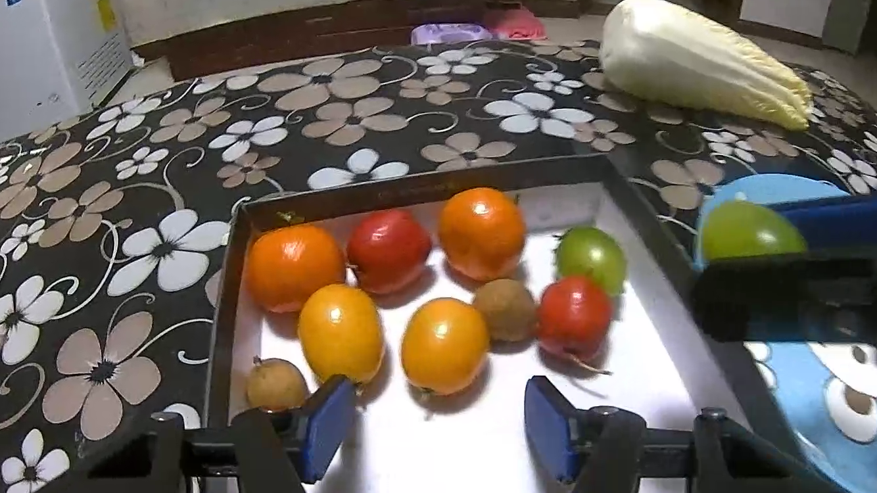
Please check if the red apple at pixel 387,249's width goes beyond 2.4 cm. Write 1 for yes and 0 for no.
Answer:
1
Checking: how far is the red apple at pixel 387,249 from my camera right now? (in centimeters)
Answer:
Depth: 19.9 cm.
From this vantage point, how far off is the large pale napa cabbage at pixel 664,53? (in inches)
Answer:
12.3 in.
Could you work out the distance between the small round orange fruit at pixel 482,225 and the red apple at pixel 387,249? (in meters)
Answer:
Just about 0.040 m.
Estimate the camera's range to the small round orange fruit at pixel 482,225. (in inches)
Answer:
That's 7.9 in.
